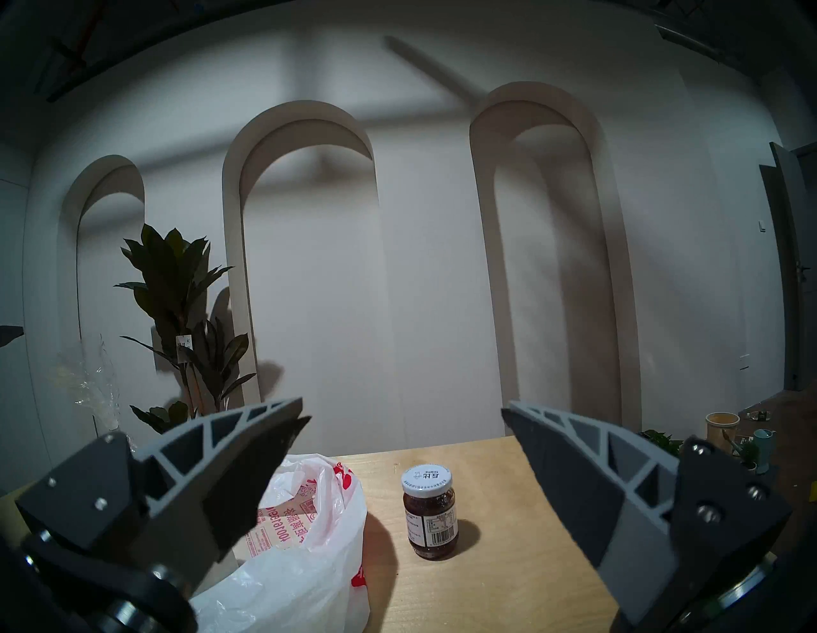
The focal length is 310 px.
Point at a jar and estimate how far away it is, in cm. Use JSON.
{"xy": [429, 500], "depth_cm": 30.9}
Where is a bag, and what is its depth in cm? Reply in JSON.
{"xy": [307, 587], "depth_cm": 20.7}
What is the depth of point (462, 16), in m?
1.530
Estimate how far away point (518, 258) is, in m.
1.716
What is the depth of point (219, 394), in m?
1.429
